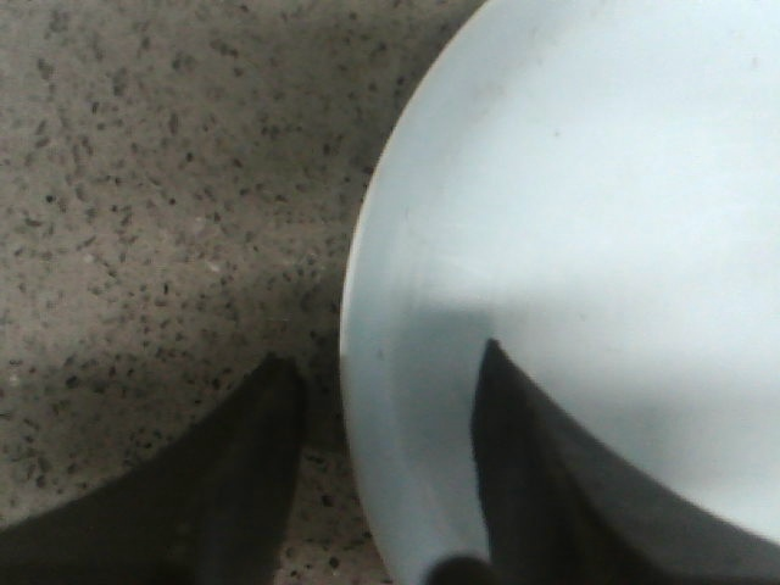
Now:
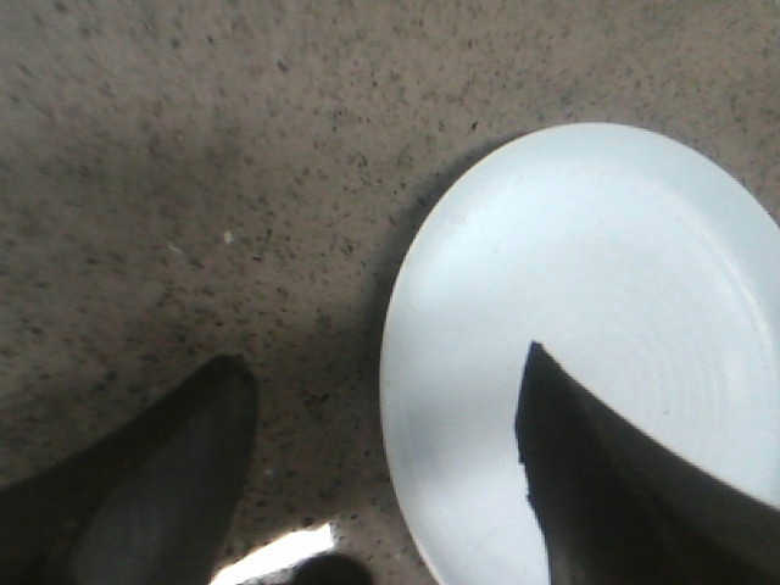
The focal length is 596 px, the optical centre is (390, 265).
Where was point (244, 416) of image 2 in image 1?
on the gripper
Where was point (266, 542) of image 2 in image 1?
out of view
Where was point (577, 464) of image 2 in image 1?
on the gripper
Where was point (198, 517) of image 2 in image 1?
on the gripper
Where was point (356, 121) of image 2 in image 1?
out of view
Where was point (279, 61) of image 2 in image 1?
out of view
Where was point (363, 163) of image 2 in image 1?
out of view
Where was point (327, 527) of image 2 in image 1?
out of view
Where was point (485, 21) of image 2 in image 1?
out of view
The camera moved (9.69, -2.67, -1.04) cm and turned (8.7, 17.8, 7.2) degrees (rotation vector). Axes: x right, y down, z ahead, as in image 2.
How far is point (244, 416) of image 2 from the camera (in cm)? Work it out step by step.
Match in image 1: it moves with the camera, so can't triangulate
Estimated depth: about 12.0 cm
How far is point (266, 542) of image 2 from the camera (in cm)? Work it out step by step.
Match in image 1: out of view, so can't triangulate
Estimated depth: about 16.5 cm
